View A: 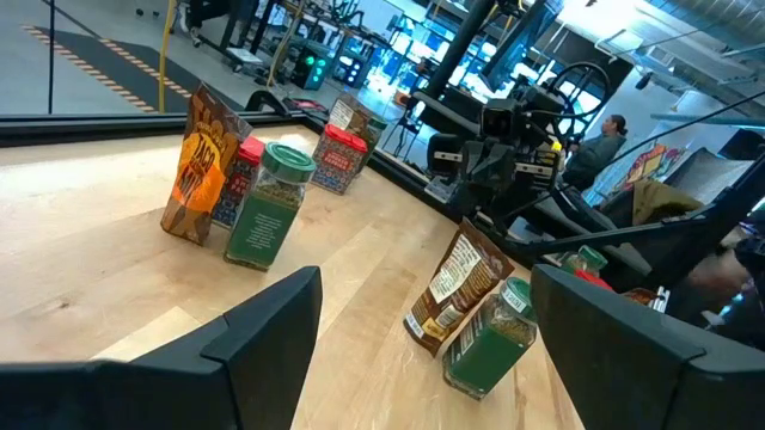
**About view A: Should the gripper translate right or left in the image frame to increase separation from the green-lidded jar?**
Right

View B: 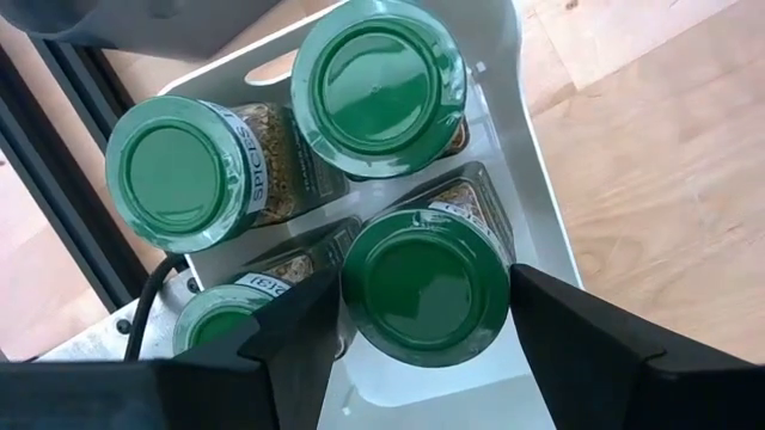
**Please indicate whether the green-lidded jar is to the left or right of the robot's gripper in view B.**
Left

